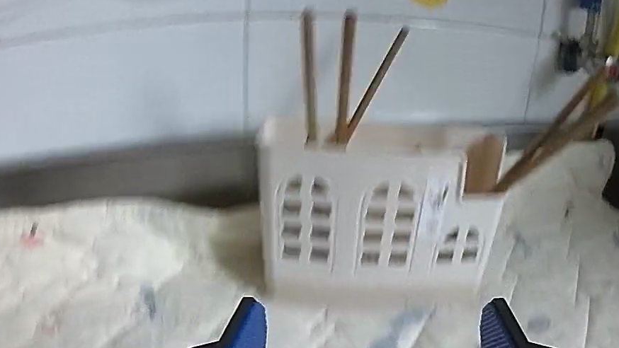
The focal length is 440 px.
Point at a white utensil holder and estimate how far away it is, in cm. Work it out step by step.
Location: (370, 218)
Edge pixels: (261, 206), (499, 219)
Apparent size = √((499 − 261)² + (219 − 206)²) = 238 px
Real size ≈ 18.6 cm
Distance = focal length × real size / apparent size = 440 × 18.6 / 238 = 34.4 cm
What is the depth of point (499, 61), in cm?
46.3
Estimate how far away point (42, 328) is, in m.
0.274
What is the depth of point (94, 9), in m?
0.284
